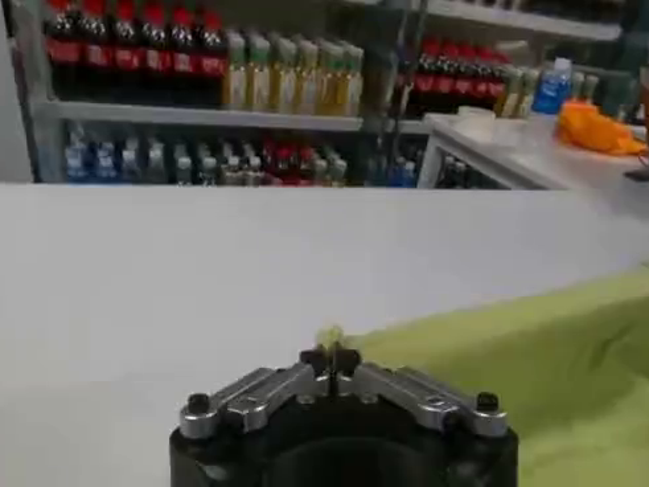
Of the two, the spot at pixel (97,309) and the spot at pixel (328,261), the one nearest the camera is the spot at pixel (97,309).
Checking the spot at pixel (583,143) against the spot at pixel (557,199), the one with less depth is the spot at pixel (557,199).
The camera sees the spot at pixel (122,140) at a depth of 51.6 inches.
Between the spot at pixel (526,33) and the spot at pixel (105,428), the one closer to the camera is the spot at pixel (105,428).
